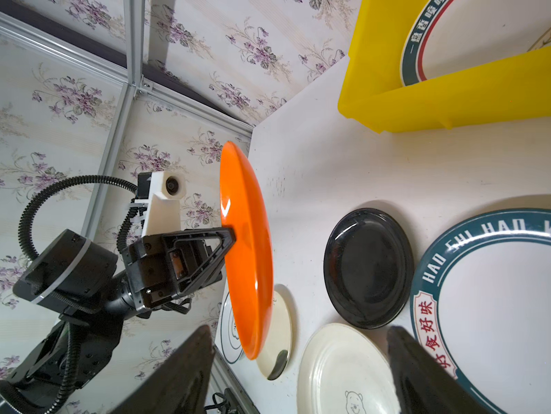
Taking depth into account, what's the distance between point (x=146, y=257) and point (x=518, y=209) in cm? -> 34.9
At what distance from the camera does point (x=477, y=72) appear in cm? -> 15.9
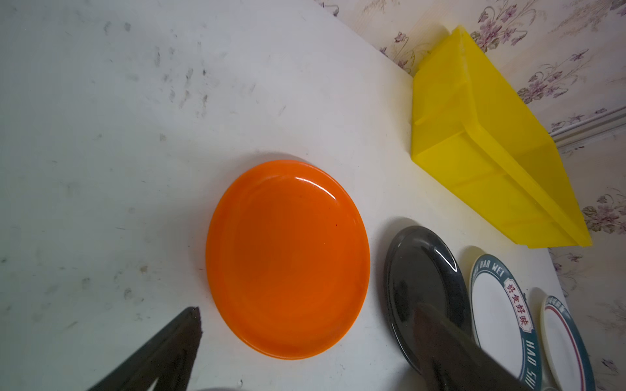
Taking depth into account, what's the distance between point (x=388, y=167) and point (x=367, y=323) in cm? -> 19.1
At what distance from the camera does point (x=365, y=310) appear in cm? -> 22.3
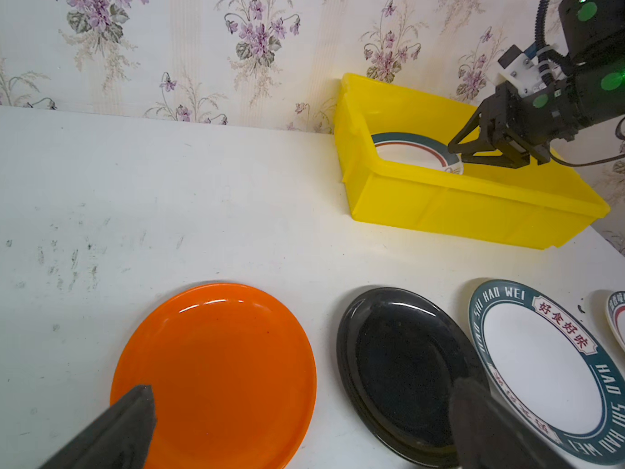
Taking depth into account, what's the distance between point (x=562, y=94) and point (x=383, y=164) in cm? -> 19.8
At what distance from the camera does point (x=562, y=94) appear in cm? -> 32.7
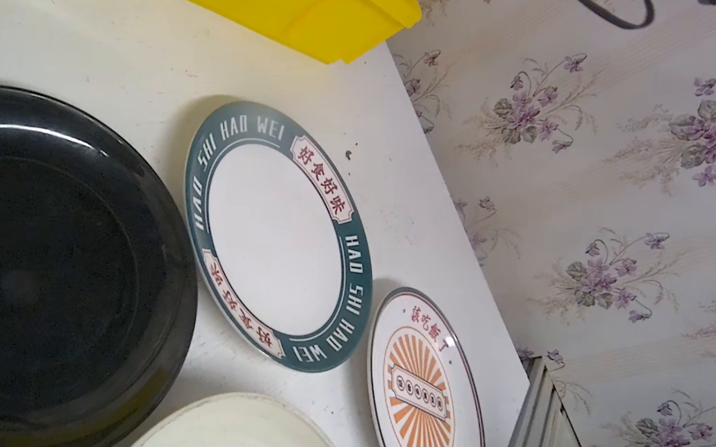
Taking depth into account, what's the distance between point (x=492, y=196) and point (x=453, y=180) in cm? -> 5.9
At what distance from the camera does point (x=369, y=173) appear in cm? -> 48.0
